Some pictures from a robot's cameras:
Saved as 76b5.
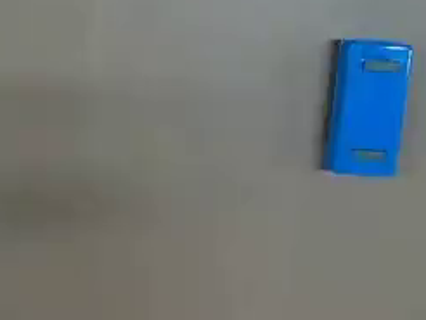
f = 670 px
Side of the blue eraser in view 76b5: right.
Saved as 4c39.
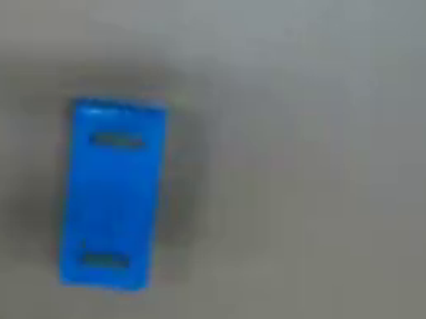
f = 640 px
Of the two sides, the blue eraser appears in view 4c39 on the left.
